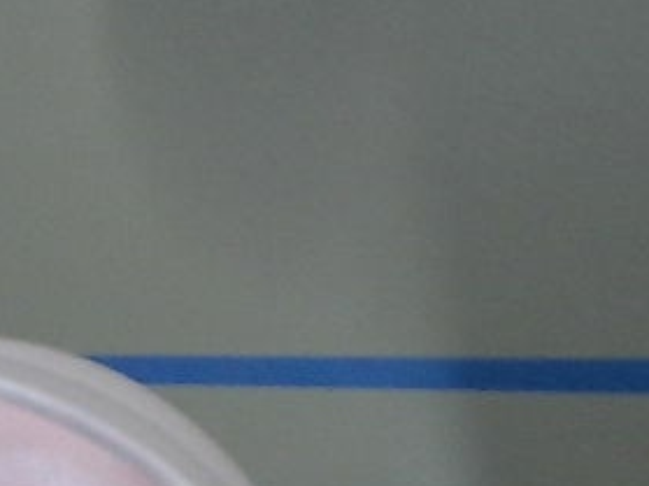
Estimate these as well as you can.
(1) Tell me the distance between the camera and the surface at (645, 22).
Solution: 318mm
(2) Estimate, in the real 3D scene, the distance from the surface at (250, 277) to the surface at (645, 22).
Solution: 150mm
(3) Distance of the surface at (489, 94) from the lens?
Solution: 334mm
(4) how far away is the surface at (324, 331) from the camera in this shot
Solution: 362mm
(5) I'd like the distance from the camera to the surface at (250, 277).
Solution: 367mm
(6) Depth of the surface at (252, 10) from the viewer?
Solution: 353mm
